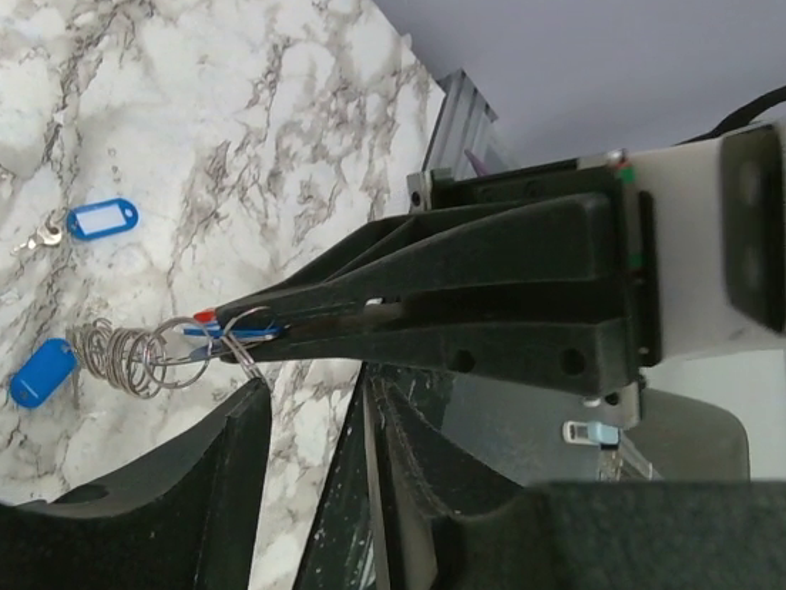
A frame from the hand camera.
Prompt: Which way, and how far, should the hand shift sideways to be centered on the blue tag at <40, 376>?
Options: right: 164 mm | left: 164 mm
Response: left: 164 mm

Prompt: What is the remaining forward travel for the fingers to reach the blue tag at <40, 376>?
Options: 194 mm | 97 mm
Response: 97 mm

